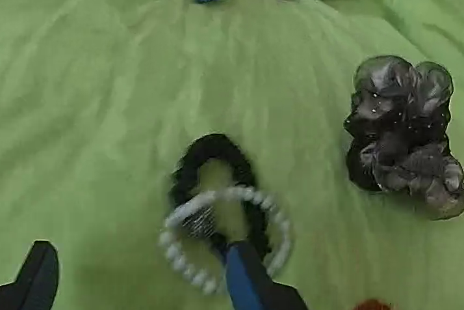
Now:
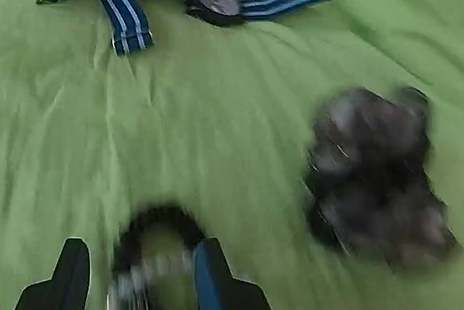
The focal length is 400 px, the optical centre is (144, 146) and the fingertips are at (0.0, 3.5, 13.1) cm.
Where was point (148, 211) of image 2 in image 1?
[216, 134]
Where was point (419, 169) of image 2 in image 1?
[442, 131]
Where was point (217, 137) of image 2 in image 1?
[275, 83]
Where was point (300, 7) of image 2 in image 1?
out of view
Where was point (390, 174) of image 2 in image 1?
[418, 129]
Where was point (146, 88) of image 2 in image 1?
[220, 33]
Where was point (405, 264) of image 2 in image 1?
[426, 207]
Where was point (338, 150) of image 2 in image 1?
[375, 100]
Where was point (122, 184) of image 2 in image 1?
[203, 104]
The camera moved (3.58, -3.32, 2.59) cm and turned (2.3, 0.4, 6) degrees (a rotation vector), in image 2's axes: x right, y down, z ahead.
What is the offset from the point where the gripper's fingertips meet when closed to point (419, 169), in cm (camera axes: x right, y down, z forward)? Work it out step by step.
Same point in image 1: (442, 131)
Lens distortion: too large to triangulate
Depth: about 17.9 cm
Right of the camera: about 14.9 cm
Down from the camera: about 1.2 cm
Offset = (right, down, depth) - fingertips = (14.9, 1.2, 17.9) - (0.0, 3.5, 13.1) = (14.9, -2.3, 4.8) cm
Would the fingertips close on that exact spot? no
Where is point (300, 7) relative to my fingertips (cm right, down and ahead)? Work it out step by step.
Same point in image 1: out of view, so can't triangulate
Depth: about 26.4 cm
Right of the camera: about 11.4 cm
Down from the camera: about -10.2 cm
Offset = (right, down, depth) - fingertips = (11.4, -10.2, 26.4) - (0.0, 3.5, 13.1) = (11.4, -13.7, 13.3) cm
Would the fingertips close on that exact spot? no
